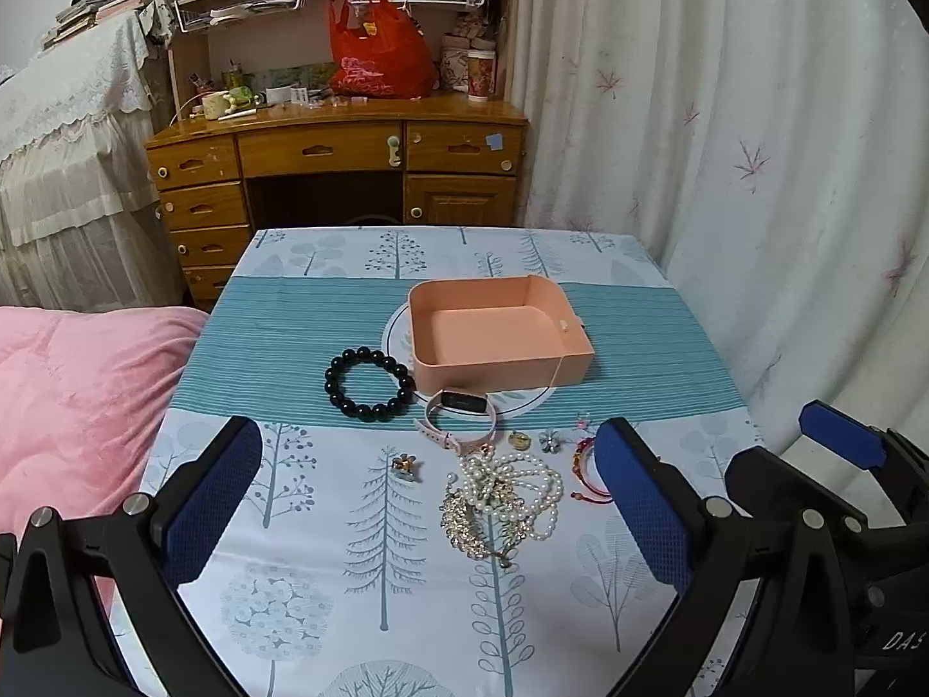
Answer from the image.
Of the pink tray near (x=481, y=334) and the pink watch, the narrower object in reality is the pink watch.
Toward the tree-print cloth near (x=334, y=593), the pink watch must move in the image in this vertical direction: down.
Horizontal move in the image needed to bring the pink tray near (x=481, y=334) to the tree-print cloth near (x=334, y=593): left.
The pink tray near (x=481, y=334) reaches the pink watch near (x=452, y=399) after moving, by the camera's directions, 38 mm to the left, 55 mm down and 81 mm back.
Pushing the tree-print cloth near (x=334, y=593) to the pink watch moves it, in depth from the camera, farther
